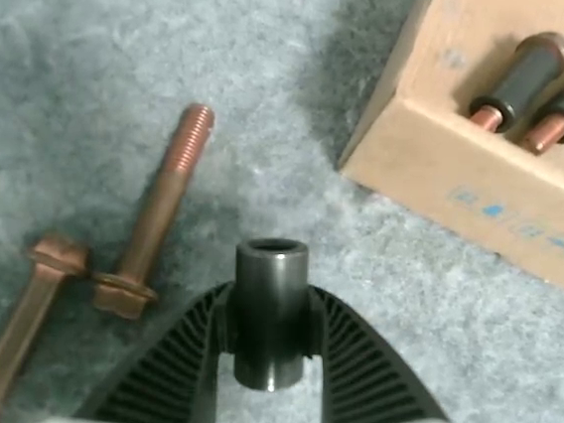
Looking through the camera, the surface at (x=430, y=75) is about 17.5 centimetres away.
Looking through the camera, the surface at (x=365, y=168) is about 14.4 centimetres away.
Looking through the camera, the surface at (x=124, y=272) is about 13.0 centimetres away.
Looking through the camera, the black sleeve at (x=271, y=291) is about 10.9 centimetres away.
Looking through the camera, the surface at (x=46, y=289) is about 12.6 centimetres away.
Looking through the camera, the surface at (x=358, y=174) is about 15.0 centimetres away.
